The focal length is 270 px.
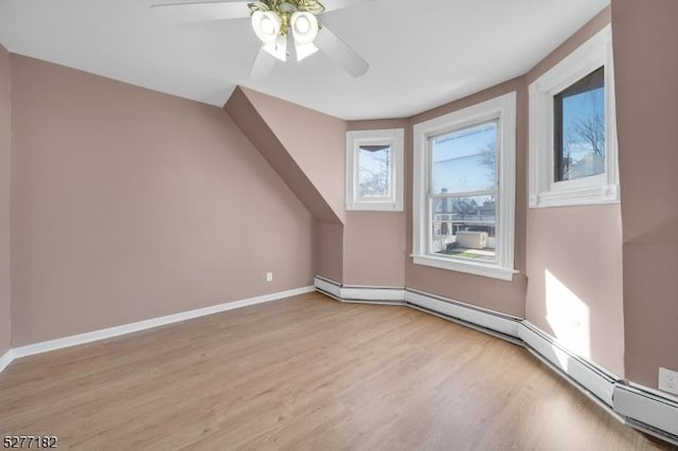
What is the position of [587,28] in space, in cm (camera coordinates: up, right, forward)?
(128, 161, 175)

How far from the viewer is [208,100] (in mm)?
2996

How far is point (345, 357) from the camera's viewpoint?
2.23 m

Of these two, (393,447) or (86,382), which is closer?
(393,447)

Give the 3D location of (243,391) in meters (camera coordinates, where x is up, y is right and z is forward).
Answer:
(-1.11, -0.64, 1.80)

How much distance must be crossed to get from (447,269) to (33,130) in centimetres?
404

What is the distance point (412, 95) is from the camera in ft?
9.21

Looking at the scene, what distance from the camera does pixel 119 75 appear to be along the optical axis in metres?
2.47

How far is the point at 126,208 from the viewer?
2625mm

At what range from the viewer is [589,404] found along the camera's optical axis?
1672 millimetres

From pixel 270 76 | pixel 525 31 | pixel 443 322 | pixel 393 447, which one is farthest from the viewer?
pixel 443 322

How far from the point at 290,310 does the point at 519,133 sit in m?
3.03

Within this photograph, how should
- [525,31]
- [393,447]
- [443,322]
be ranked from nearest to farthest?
[393,447] < [525,31] < [443,322]

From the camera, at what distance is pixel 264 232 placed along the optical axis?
3.60 meters

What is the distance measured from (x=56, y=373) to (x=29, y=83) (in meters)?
2.29

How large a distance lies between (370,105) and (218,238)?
2.37 metres

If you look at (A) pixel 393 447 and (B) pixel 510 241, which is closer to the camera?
(A) pixel 393 447

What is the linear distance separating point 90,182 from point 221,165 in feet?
3.92

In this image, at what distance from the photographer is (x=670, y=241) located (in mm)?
1369

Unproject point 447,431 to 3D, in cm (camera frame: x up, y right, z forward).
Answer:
(-112, 59, 146)

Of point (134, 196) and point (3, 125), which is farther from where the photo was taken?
point (134, 196)

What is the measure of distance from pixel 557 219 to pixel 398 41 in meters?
1.78

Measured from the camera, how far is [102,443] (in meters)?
1.37
